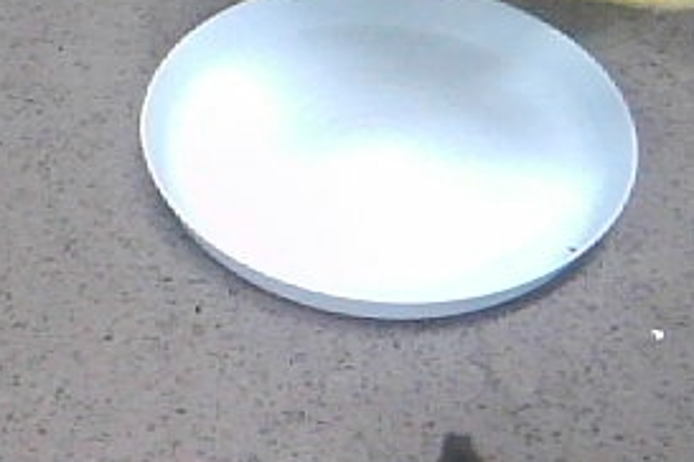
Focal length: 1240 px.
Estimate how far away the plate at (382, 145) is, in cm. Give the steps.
Real span ≈ 17.9 cm
Edge pixels: (143, 149), (636, 149)
Apparent span = 636 - 143 = 493 px
Distance from the camera = focal length · real span / apparent span = 1240 · 17.9 / 493 = 45.0 cm
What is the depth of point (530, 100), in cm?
49.4
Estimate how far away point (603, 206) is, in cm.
44.2
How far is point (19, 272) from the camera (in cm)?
44.4
